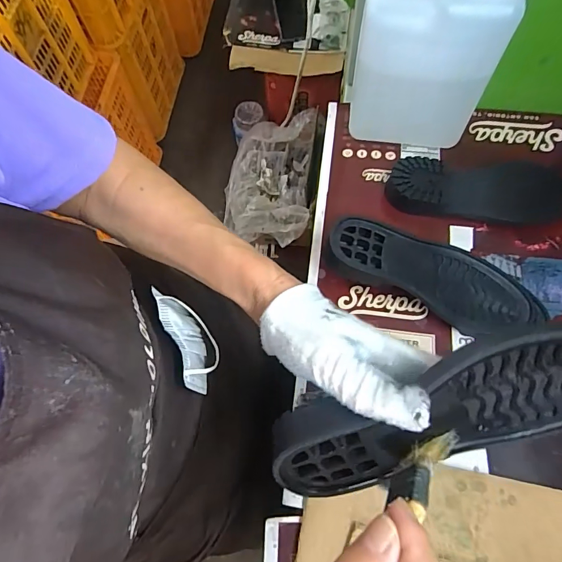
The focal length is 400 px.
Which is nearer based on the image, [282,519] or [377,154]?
[282,519]

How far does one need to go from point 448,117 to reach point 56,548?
1.606ft

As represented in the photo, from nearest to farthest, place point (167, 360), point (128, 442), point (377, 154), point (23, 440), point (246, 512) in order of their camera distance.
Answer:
point (23, 440) < point (128, 442) < point (167, 360) < point (246, 512) < point (377, 154)

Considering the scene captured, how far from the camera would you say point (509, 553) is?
0.312 meters

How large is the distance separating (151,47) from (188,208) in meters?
1.409

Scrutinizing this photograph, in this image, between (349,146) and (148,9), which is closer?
(349,146)

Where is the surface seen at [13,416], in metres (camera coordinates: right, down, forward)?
(-0.090, 0.045, 0.134)

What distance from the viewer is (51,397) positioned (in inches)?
5.72

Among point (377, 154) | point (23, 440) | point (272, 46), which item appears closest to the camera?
point (23, 440)

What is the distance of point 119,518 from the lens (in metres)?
0.192

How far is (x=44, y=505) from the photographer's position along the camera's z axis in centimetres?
15.7

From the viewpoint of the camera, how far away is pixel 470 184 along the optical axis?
1.482 feet

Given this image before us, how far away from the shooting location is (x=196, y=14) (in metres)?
1.703

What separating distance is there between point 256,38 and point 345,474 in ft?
3.884

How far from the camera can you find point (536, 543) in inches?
12.30

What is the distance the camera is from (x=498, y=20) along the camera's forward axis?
0.344 m

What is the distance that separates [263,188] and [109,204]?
90.5 centimetres

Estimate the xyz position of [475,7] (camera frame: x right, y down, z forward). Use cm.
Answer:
(15.8, -22.2, 33.9)

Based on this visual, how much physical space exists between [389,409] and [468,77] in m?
0.352

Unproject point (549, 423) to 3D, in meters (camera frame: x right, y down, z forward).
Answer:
(0.153, 0.081, 0.227)

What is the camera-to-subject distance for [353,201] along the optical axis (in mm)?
470

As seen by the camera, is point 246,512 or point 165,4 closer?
point 246,512

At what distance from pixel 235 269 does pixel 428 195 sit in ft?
0.859
